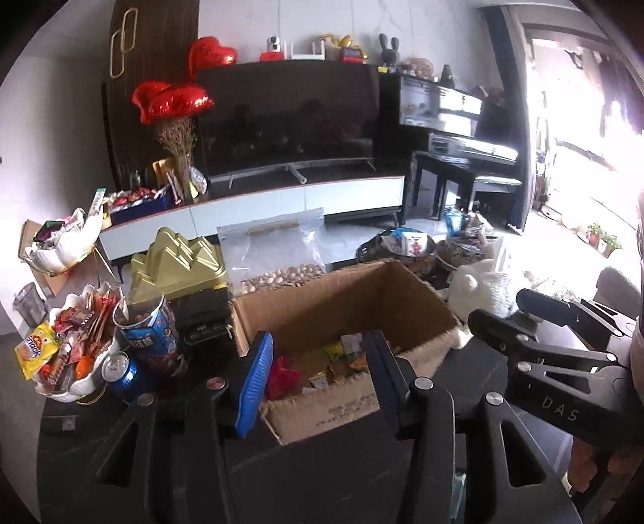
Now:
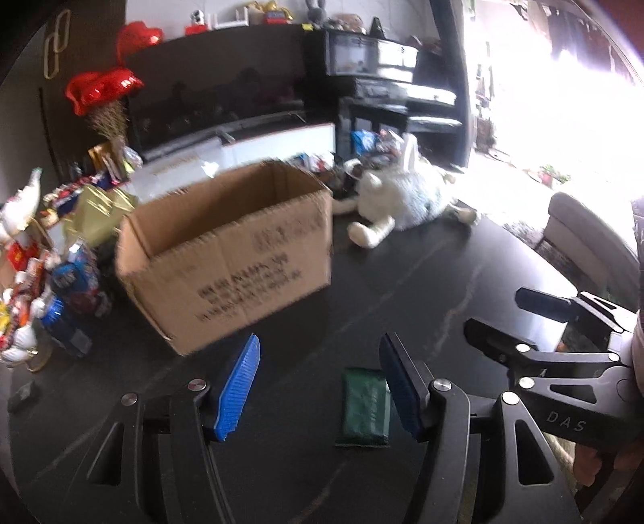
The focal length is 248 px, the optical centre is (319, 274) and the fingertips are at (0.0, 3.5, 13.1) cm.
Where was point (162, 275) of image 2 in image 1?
[304, 404]
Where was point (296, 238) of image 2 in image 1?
[423, 363]
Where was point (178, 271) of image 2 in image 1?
[321, 400]
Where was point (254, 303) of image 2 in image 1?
[365, 409]
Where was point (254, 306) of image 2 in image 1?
[364, 410]
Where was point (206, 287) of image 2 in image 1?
[337, 407]
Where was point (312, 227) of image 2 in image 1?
[436, 354]
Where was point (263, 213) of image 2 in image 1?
[410, 352]
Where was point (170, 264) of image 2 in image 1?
[317, 397]
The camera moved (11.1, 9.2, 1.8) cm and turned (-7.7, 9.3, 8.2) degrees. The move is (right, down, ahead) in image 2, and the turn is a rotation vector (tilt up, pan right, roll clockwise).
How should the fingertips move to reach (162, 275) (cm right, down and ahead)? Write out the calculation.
Same point in image 1: (304, 404)
Lens distortion: too large to triangulate
Depth: about 19.4 cm
Right of the camera: about -14.3 cm
Down from the camera: about 0.1 cm
Offset = (right, down, depth) - fingertips = (-14.3, 0.1, 19.4) - (0.0, 3.5, 13.1) = (-14.3, -3.4, 6.3) cm
Between the fingers? no
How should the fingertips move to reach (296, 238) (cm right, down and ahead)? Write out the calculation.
Same point in image 1: (423, 363)
Lens distortion: too large to triangulate
Depth: about 26.4 cm
Right of the camera = (x - centre x) * depth / focal length = (296 - 319) * 26.4 / 248 = -2.4 cm
Down from the camera = (y - centre y) * depth / focal length = (238 - 274) * 26.4 / 248 = -3.8 cm
Offset = (right, down, depth) - fingertips = (-2.4, -3.8, 26.4) - (0.0, 3.5, 13.1) = (-2.4, -7.3, 13.3) cm
Between the fingers? no
